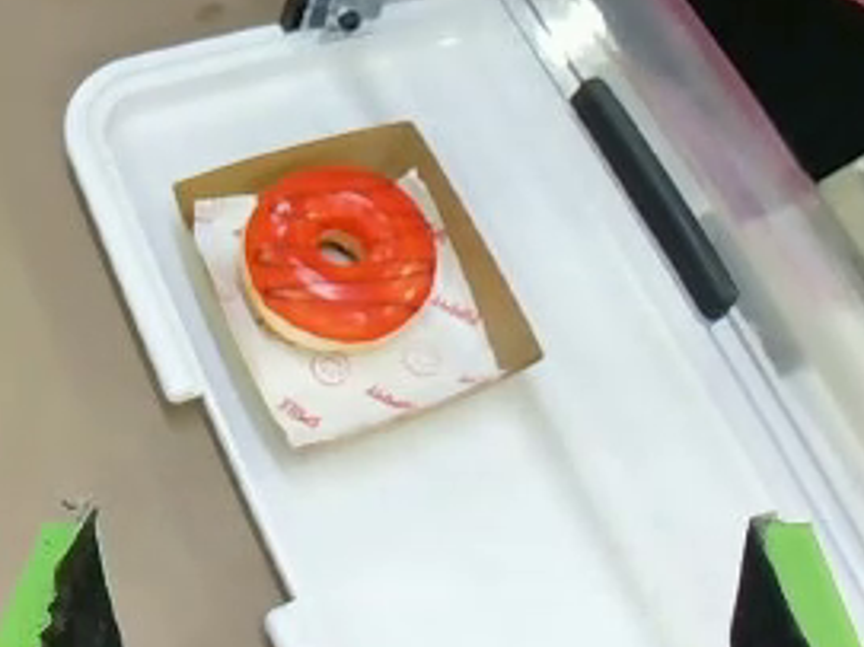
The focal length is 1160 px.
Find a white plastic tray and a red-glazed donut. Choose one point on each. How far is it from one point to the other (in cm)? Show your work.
White plastic tray: pixel (508, 568), depth ≈ 49.4 cm
Red-glazed donut: pixel (339, 250), depth ≈ 53.1 cm
Difference in the image plane ≈ 16.0 cm
Depth difference = 53.1 − 49.4 = 3.7 cm
Total distance = √(difference in the image plane² + depth difference²) = √(16.0² + 3.7²) = 16.4 cm
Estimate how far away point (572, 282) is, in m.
0.583
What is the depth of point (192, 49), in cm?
57.5
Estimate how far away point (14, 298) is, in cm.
51.4
